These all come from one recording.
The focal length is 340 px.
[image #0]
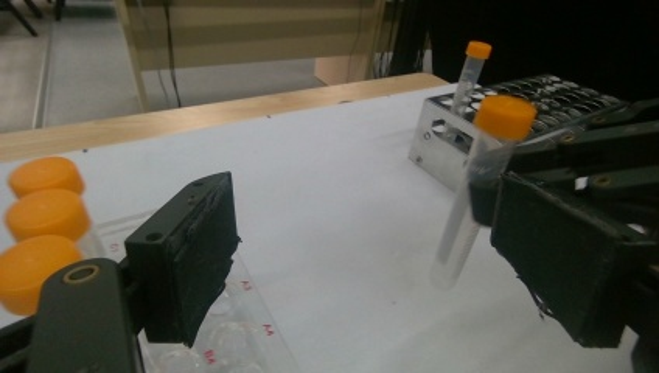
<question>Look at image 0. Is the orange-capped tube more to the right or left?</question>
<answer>left</answer>
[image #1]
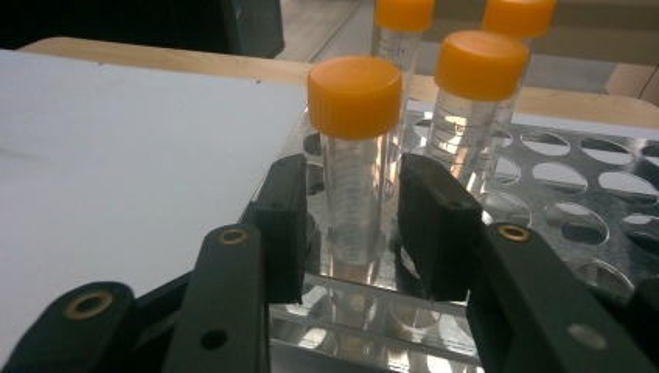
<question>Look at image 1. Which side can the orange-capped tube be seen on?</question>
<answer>right</answer>
